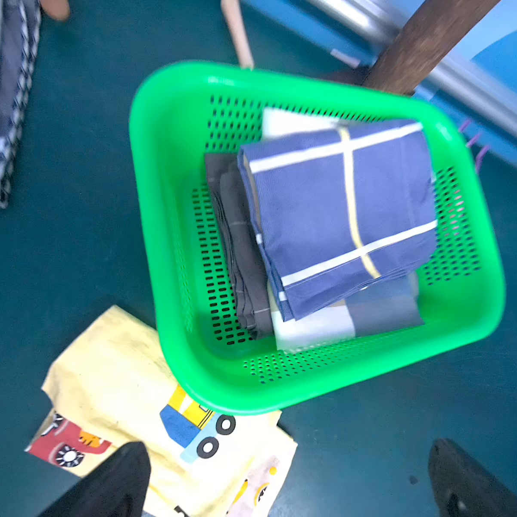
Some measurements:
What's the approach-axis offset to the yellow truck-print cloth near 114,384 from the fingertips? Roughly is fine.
11 centimetres
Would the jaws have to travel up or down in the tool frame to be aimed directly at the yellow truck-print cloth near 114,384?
down
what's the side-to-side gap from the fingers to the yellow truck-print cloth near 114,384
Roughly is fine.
15 centimetres to the left
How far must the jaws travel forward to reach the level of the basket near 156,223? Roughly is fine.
12 centimetres
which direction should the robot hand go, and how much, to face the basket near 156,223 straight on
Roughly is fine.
9 centimetres to the left, then 2 centimetres up
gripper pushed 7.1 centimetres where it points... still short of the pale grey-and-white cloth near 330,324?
yep
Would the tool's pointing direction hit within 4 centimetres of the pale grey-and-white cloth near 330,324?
nope
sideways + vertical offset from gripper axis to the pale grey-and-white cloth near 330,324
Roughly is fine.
4 centimetres to the right, then 9 centimetres down
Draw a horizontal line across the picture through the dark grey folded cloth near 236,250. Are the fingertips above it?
nope
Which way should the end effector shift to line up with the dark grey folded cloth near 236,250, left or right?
left
